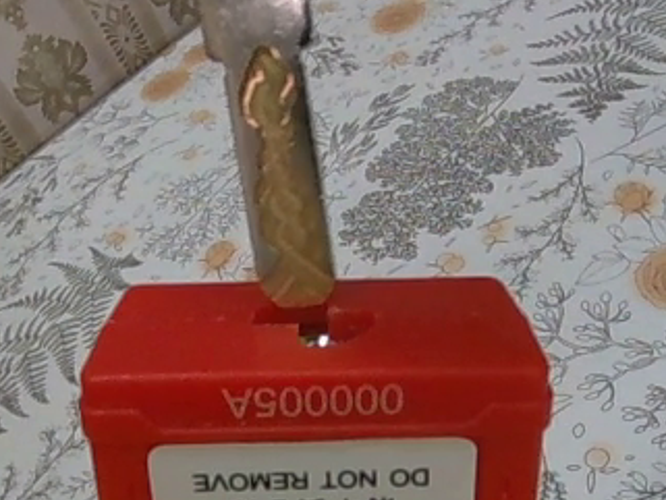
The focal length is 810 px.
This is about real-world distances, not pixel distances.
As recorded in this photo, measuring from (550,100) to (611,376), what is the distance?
0.191 metres

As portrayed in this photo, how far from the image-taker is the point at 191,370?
6.5 cm

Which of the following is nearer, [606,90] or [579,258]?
[579,258]

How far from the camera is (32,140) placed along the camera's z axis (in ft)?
2.095

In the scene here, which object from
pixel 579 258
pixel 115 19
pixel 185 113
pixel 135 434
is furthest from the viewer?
pixel 115 19

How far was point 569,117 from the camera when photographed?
1.483ft

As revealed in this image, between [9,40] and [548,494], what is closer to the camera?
[548,494]

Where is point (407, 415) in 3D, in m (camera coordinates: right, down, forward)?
(0.006, 0.013, 0.065)

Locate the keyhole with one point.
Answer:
(312,332)

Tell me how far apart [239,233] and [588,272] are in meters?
0.195

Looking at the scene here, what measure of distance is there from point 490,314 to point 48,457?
0.366m

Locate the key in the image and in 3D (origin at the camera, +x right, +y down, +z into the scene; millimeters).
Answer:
[279, 121], at (-5, -11, 69)

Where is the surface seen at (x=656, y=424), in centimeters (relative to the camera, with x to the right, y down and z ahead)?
(12.5, 6.7, 31.4)

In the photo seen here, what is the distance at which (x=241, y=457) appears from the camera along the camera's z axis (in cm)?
6.6

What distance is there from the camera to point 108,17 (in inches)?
25.71

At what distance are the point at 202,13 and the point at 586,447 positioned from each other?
0.287 m

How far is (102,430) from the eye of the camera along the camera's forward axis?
65mm

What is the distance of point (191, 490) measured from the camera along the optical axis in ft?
0.220

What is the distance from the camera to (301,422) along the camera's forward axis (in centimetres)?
6.5
